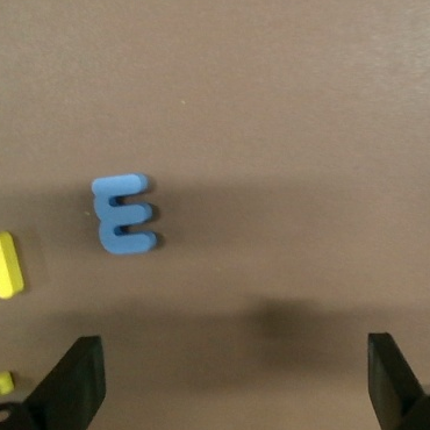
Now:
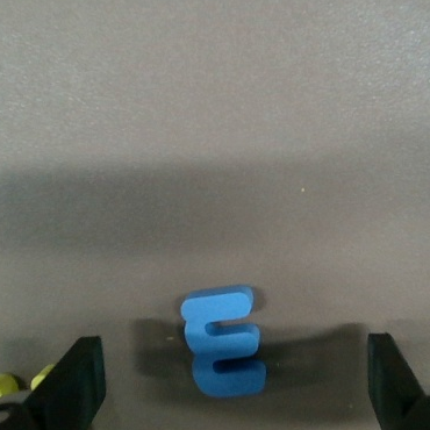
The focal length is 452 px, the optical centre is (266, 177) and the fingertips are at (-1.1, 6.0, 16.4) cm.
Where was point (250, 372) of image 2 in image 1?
[139, 234]
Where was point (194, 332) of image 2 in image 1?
[100, 204]
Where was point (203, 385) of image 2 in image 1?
[105, 242]
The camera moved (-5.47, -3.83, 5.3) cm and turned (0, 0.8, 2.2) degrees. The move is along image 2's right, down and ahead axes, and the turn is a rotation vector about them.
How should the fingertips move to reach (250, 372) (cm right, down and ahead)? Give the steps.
Same point in image 1: (139, 234)
Lens distortion: small
Without the rotation = (139, 234) rotated by (0, -0.8, -2.2) degrees = (134, 239)
Shift in y = 239 - 372 = -133 px
Pixels from centre = 239 - 177 = 62 px
Depth = (focal length * move down - pixels from centre * move ahead) / shift = (452 * (-3.83) - 62 * 5.3) / (-133) = (-1731.16 - 328.6) / (-133) = -2059.76 / (-133) = 15.5 cm
Right of the camera = (x - centre x) * depth / focal length = (250 - 266) * 15.5 / 452 = -0.5 cm
Down from the camera = (y - centre y) * depth / focal length = (372 - 177) * 15.5 / 452 = 6.7 cm
From the fingertips = (right, down, depth) - fingertips = (-0.5, 6.7, 15.5) - (-1.1, 6.0, 16.4) = (0.6, 0.7, -0.9) cm
If I closed now, would that point be between the fingertips? yes
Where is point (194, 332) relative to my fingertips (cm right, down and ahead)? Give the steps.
Same point in image 1: (100, 204)
Lens distortion: small
Without the rotation = (100, 204) rotated by (0, -0.8, -2.2) degrees = (94, 211)
Shift in y = 211 - 332 = -121 px
Pixels from centre = 211 - 177 = 34 px
Depth = (focal length * move down - pixels from centre * move ahead) / shift = (452 * (-3.83) - 34 * 5.3) / (-121) = (-1731.16 - 180.2) / (-121) = -1911.36 / (-121) = 15.8 cm
Right of the camera = (x - centre x) * depth / focal length = (194 - 266) * 15.8 / 452 = -2.5 cm
Down from the camera = (y - centre y) * depth / focal length = (332 - 177) * 15.8 / 452 = 5.4 cm
From the fingertips = (right, down, depth) - fingertips = (-2.5, 5.4, 15.8) - (-1.1, 6.0, 16.4) = (-1.4, -0.6, -0.6) cm
If I closed now, would that point be between the fingertips? yes
